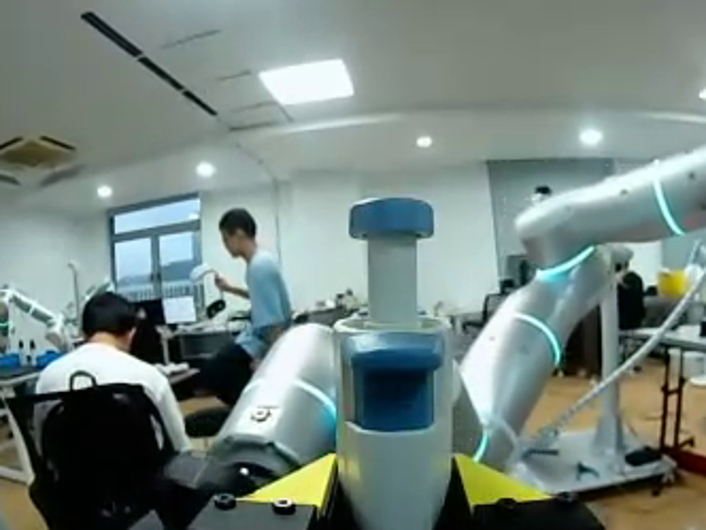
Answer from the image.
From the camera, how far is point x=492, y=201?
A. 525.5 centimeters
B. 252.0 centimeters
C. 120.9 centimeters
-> A
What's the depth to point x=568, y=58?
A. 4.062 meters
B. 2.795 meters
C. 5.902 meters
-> B
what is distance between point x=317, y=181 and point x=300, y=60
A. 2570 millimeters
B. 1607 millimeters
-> A
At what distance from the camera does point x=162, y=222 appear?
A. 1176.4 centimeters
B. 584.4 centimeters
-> B
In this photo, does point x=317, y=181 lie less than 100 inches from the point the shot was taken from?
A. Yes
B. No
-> B
